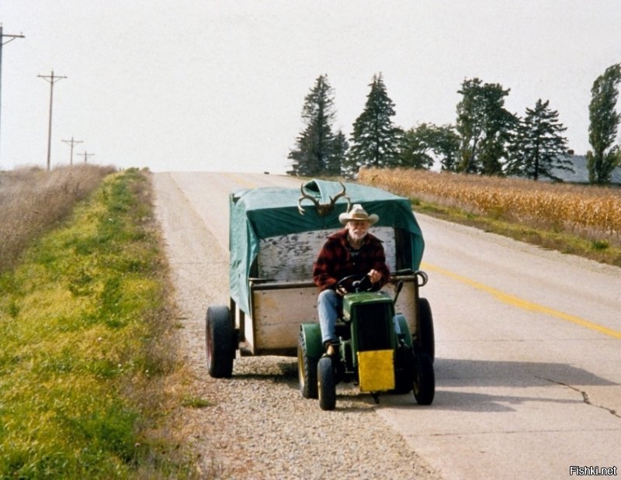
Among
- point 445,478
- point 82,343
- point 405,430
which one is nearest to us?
point 445,478

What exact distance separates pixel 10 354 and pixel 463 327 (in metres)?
6.02

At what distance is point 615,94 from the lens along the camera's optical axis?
7875 cm

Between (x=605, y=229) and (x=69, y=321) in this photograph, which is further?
(x=605, y=229)

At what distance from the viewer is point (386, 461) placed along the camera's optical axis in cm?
718

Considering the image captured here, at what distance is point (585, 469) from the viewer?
22.5 ft

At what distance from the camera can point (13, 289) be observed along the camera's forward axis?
62.5 ft

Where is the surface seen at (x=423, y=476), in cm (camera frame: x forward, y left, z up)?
(678, -77, -162)

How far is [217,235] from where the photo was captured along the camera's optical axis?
92.3 feet

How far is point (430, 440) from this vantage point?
7668mm

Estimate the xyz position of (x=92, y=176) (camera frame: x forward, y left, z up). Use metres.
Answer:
(53.84, 11.84, 3.46)

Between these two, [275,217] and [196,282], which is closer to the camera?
[275,217]

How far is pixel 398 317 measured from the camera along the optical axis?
30.8 ft

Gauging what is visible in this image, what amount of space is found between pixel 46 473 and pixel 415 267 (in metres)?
5.10

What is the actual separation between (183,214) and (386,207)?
24.7 meters

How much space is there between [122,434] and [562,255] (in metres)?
18.2

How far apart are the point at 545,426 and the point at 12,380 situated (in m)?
5.19

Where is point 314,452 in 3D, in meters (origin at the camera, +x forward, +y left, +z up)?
(7.45, -0.03, -1.60)

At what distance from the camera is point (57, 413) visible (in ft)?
26.1

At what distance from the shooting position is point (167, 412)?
8633 mm

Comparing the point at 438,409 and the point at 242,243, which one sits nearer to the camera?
the point at 438,409

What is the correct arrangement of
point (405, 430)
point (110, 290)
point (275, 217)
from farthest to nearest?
point (110, 290) → point (275, 217) → point (405, 430)

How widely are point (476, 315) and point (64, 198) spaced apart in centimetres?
2560
